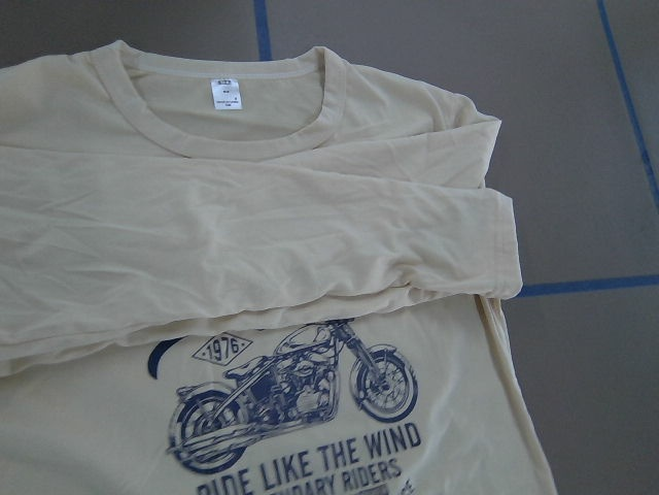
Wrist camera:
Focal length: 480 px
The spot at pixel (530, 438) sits 37.1 centimetres from the camera.
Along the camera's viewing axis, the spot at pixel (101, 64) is 33.9 centimetres out.
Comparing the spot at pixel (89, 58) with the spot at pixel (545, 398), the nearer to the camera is the spot at pixel (89, 58).
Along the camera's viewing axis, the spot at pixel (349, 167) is 38.5 centimetres out.
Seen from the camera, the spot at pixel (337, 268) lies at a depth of 35.6 centimetres.
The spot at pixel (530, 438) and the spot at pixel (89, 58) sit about 43.2 centimetres from each other.
